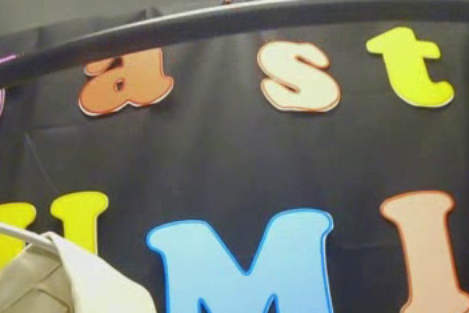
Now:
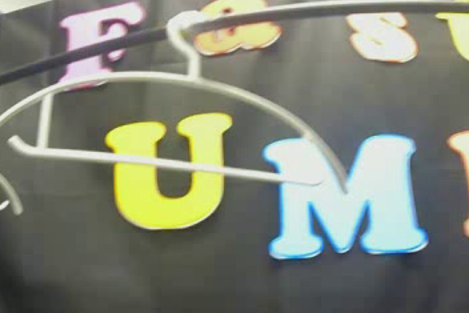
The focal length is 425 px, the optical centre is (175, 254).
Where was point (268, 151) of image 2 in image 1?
[152, 236]
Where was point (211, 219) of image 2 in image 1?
out of view
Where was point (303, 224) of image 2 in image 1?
out of view
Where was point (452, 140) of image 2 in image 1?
[384, 207]
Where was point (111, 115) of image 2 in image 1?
out of view
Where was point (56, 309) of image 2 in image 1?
out of view
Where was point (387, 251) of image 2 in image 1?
out of view
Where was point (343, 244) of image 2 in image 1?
out of view
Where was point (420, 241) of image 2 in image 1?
out of view
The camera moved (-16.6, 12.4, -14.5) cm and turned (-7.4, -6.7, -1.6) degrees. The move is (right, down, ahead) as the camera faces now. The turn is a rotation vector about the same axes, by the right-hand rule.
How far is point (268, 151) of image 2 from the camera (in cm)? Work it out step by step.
Match in image 1: (152, 236)
Lens distortion: too large to triangulate
Depth ≈ 95.2 cm
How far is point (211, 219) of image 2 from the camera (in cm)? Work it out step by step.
Match in image 1: out of view, so can't triangulate
Depth ≈ 98.8 cm
